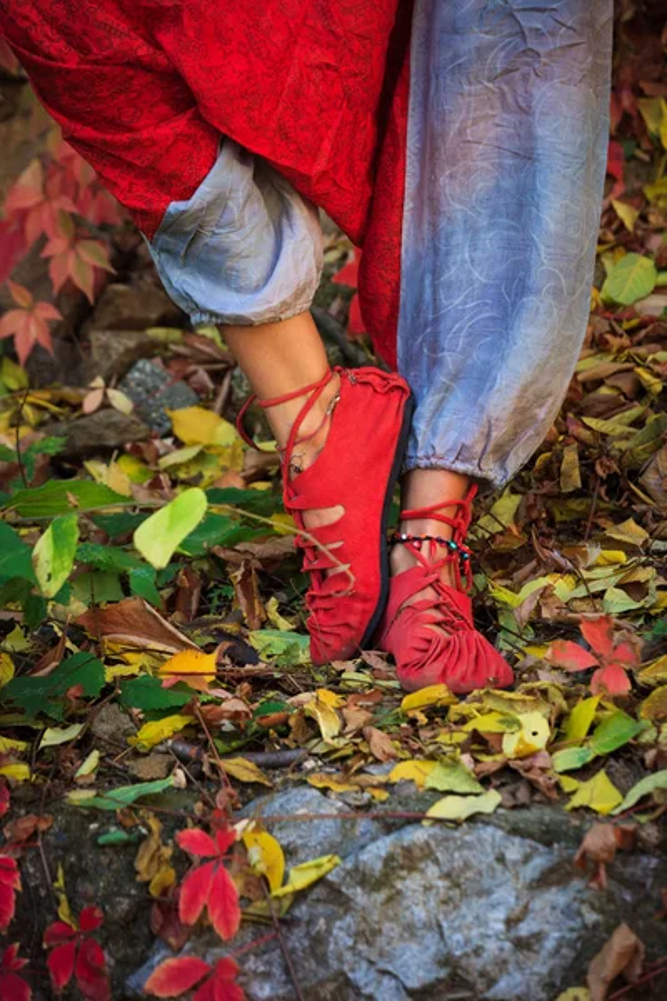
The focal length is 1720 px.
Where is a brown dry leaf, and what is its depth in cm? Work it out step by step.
Pixel: (134, 626)
Edge pixels: (79, 616), (197, 648)
Size in pixels = √((197 - 79)² + (648 - 616)²) = 122 px
Actual size ≈ 9.5 cm
Depth = focal length × actual size / size in pixels = 1720 × 9.5 / 122 = 133.9 cm
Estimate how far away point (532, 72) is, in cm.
134.3
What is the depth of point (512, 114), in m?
1.359
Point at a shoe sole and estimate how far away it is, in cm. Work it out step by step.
Pixel: (386, 523)
Edge pixels: (369, 646), (409, 396)
Size in pixels = √((409 - 369)² + (646 - 396)²) = 253 px
Actual size ≈ 20.0 cm
Depth = focal length × actual size / size in pixels = 1720 × 20.0 / 253 = 136.0 cm
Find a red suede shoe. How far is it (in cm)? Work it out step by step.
Pixel: (362, 504)
Edge pixels: (336, 658), (356, 371)
Size in pixels = √((356 - 336)² + (658 - 371)²) = 288 px
Actual size ≈ 22.4 cm
Depth = focal length × actual size / size in pixels = 1720 × 22.4 / 288 = 133.8 cm
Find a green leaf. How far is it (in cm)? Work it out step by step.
Pixel: (62, 497)
Edge pixels: (9, 503), (125, 497)
Size in pixels = √((125 - 9)² + (503 - 497)²) = 116 px
Actual size ≈ 8.5 cm
Depth = focal length × actual size / size in pixels = 1720 × 8.5 / 116 = 126.0 cm
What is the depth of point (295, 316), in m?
1.330
